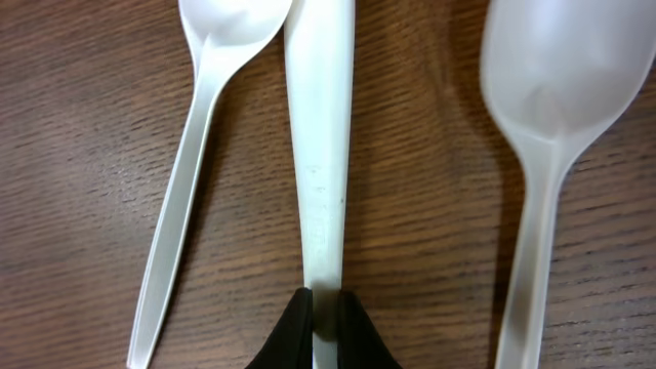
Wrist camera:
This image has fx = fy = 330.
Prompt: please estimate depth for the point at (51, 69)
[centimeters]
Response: 10.7 centimeters.

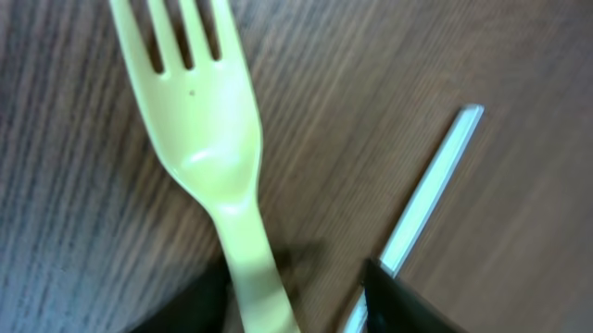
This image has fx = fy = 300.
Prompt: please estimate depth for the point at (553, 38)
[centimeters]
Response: 12.4 centimeters.

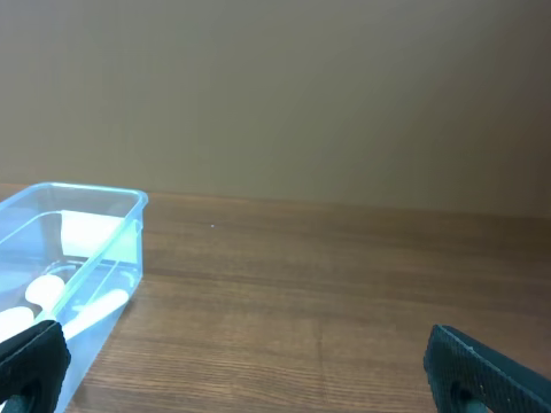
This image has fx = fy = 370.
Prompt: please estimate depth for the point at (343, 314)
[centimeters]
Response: 39.3 centimeters.

